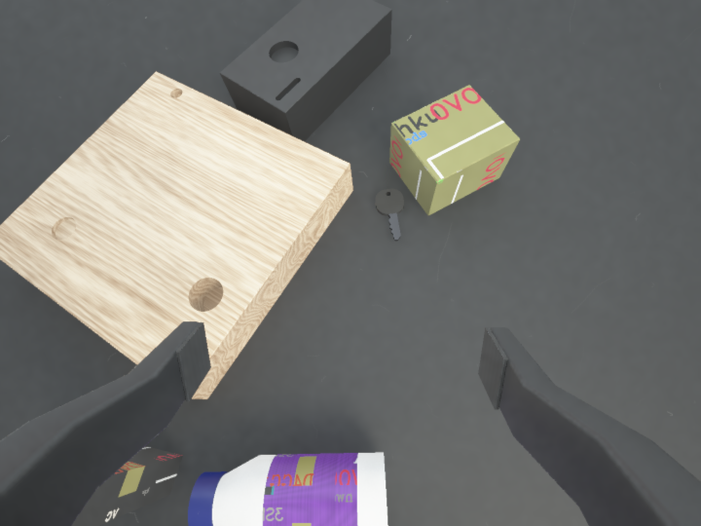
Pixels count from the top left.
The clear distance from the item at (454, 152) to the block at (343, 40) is 0.077 m.
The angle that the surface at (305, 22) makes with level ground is 0 deg.
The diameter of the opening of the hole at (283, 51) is 0.026 m.
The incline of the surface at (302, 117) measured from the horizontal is 90 deg.
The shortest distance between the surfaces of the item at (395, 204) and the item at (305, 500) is 0.149 m.
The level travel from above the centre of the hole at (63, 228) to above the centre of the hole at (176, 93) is 0.143 m.
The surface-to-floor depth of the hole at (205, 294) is 0.023 m.
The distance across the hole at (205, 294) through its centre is 0.024 m.
